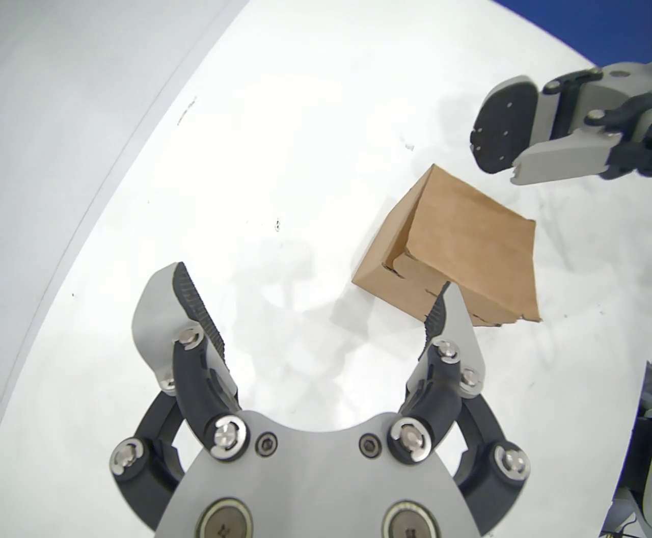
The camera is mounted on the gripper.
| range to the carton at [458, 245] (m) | 0.140 |
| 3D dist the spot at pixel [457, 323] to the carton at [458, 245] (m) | 0.067 |
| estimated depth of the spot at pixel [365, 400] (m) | 0.206 |
